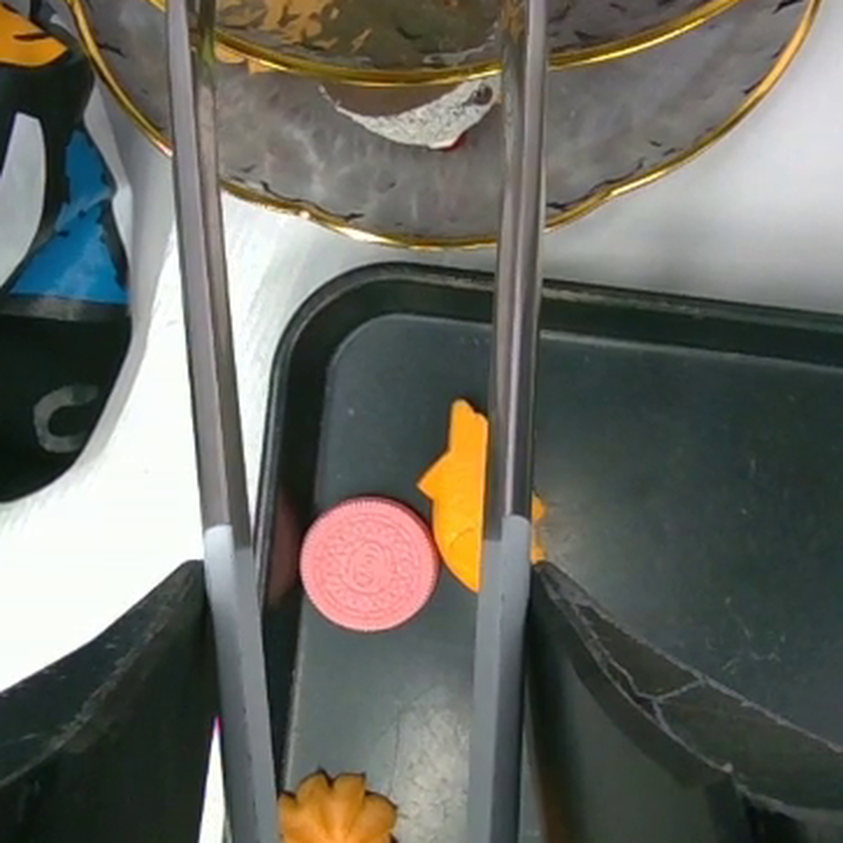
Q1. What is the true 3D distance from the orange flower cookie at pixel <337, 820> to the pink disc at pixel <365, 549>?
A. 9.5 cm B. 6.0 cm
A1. A

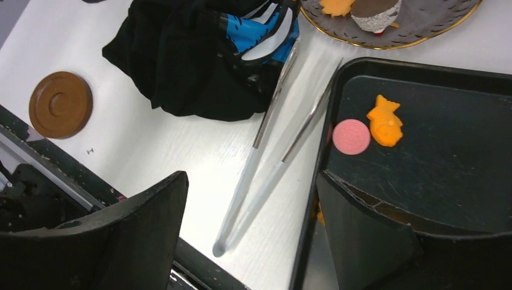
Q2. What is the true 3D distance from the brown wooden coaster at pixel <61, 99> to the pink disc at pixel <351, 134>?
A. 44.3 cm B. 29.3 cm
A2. A

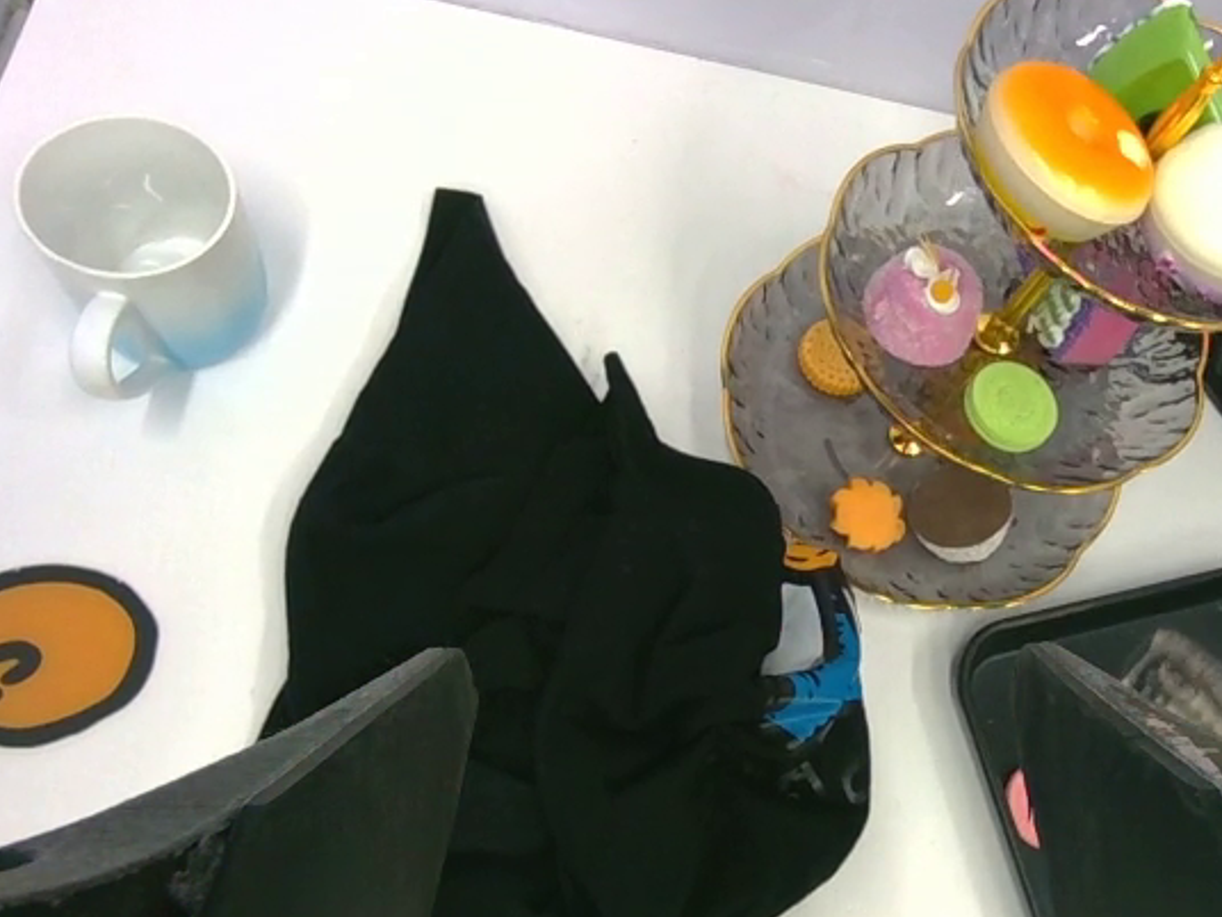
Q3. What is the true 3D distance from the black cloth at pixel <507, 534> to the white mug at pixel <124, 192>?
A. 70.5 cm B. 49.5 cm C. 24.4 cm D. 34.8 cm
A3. C

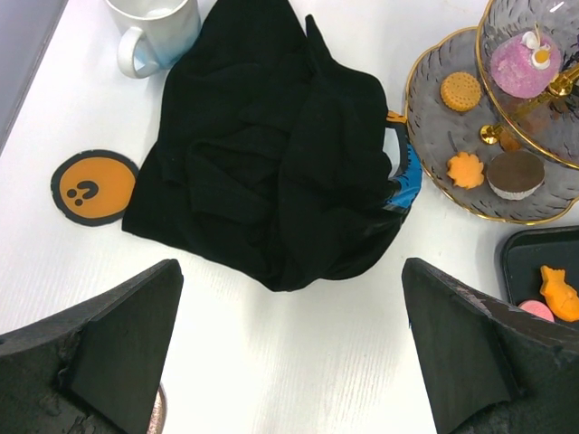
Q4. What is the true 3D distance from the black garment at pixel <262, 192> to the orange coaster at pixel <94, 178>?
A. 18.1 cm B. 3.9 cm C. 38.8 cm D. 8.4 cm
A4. A

